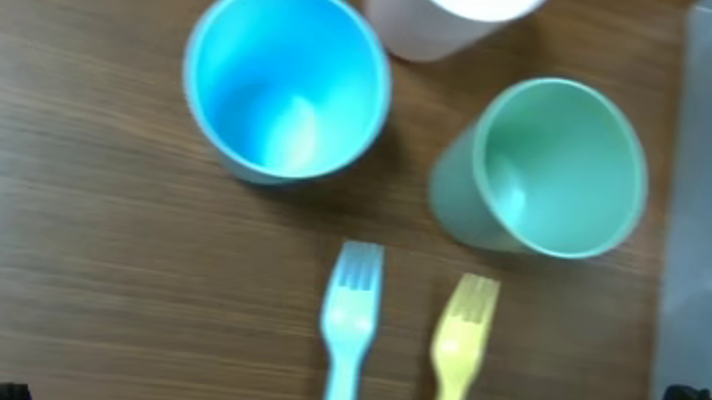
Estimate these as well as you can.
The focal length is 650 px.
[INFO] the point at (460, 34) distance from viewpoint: 11.5 inches
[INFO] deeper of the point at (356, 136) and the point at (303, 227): The point at (303, 227)
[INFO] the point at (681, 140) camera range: 15.0 inches
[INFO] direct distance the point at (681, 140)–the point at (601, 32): 3.1 inches
